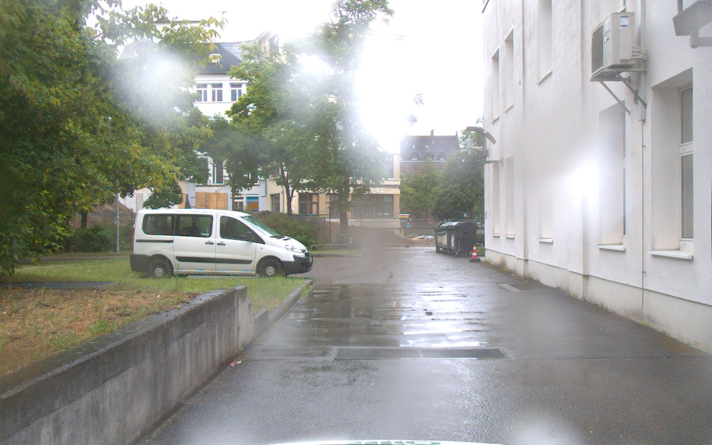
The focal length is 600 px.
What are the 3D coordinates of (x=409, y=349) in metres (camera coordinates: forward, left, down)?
(7.50, -0.59, 1.56)

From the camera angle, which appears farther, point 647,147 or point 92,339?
point 647,147

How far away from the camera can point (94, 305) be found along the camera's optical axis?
578 centimetres

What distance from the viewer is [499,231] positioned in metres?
20.3

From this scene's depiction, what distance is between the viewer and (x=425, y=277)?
16.7 m

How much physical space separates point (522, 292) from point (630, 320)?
3830mm

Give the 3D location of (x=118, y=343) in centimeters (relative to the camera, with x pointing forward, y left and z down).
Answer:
(403, 164, 80)

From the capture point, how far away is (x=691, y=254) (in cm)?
766

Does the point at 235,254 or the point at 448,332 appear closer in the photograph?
the point at 448,332

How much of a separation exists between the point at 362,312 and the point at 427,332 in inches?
89.8

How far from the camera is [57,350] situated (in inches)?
143

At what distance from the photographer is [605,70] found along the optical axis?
29.2 feet

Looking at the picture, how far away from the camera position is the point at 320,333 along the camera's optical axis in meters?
8.77

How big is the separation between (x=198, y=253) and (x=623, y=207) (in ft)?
34.4

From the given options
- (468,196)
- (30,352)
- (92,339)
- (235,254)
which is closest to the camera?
(30,352)

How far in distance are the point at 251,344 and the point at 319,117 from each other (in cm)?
2441

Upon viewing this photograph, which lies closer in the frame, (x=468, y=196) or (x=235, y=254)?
(x=235, y=254)

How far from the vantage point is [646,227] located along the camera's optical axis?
8847mm

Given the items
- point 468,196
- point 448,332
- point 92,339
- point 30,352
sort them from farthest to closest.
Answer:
1. point 468,196
2. point 448,332
3. point 92,339
4. point 30,352

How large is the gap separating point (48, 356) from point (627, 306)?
869 centimetres

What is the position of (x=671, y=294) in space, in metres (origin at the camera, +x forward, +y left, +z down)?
(8.23, -4.25, 0.99)

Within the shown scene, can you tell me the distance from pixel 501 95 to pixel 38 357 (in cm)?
1729

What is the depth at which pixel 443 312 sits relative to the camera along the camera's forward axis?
35.4 feet
